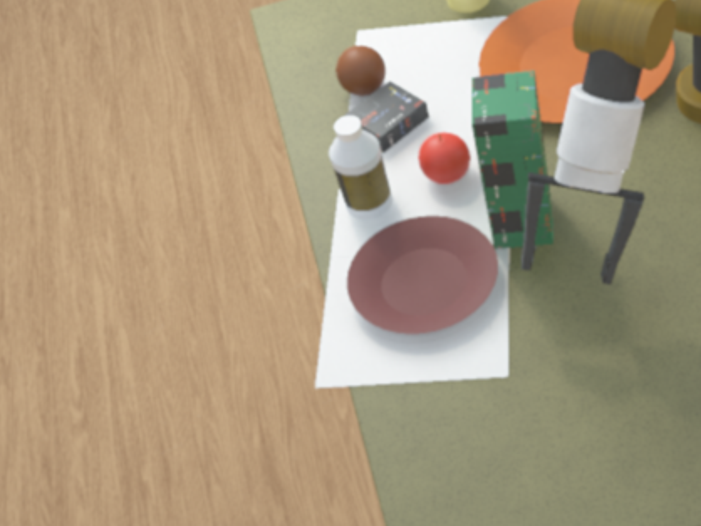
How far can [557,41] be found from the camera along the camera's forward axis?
5.575ft

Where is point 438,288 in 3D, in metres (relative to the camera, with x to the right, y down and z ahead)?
(0.100, 0.030, 1.465)

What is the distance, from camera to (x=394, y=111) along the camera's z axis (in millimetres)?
1638

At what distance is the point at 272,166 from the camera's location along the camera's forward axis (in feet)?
9.733

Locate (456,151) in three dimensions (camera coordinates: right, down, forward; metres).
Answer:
(0.127, -0.133, 1.534)

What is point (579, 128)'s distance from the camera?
1.254m

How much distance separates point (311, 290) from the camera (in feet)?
8.851

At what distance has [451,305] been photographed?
1443 mm

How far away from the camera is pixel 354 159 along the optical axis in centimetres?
149.4

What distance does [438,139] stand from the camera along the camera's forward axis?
154.2 cm

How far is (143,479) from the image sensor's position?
97.42 inches

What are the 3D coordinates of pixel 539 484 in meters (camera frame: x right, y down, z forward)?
(0.188, 0.222, 1.280)
